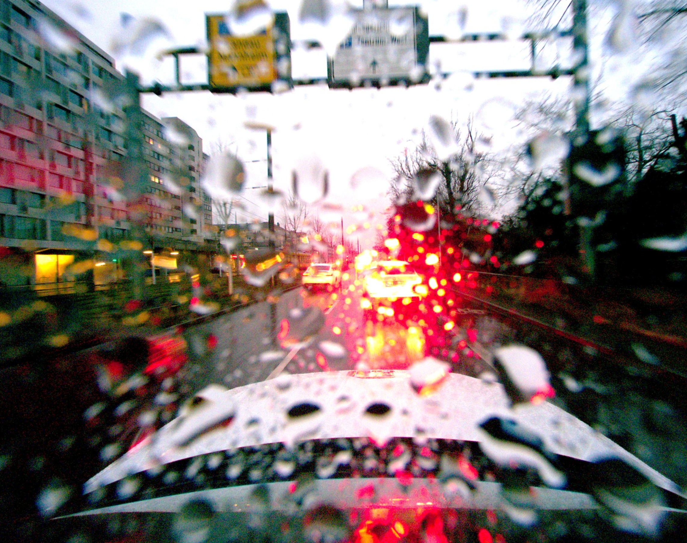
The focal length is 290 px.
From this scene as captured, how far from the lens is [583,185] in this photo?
620cm

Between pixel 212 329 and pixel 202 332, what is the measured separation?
1.46ft

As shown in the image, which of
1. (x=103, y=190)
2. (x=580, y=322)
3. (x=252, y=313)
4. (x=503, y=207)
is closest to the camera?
(x=580, y=322)

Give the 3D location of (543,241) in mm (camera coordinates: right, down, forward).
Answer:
(9295, -1381, 12860)

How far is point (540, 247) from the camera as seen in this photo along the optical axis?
15169 mm

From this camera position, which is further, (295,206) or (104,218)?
(104,218)

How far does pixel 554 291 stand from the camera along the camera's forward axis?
707 cm

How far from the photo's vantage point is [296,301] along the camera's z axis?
15.1 meters

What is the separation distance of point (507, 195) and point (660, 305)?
1120 cm

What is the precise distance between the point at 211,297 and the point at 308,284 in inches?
171

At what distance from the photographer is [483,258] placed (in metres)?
18.4

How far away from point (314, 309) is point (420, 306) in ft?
25.6

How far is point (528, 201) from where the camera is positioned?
14333mm

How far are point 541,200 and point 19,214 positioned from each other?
48.5 m

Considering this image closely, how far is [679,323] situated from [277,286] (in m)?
15.5

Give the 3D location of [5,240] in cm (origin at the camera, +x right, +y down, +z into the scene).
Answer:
(-3446, -318, 3270)

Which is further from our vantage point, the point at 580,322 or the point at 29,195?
the point at 29,195

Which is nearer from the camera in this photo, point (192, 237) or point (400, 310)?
point (400, 310)

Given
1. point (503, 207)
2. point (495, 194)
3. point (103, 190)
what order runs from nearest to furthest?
point (495, 194), point (503, 207), point (103, 190)

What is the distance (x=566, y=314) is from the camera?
21.7ft

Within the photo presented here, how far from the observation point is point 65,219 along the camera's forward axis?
3855 cm

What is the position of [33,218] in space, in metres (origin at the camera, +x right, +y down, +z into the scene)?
(-34.44, -5.93, 35.27)

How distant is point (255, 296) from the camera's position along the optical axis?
12.4m
